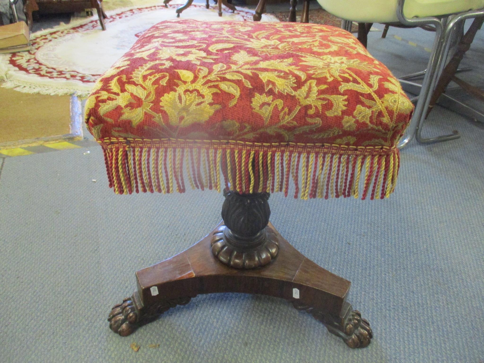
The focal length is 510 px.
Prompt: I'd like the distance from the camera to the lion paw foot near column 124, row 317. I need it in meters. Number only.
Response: 0.760

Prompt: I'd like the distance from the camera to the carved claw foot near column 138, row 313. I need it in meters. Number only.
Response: 0.757

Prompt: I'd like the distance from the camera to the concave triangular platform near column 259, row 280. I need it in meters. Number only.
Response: 0.762

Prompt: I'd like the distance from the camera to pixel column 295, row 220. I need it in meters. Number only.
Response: 0.981

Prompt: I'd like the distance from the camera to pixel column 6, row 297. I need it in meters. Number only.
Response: 0.807

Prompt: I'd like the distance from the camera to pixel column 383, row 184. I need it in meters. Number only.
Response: 0.623

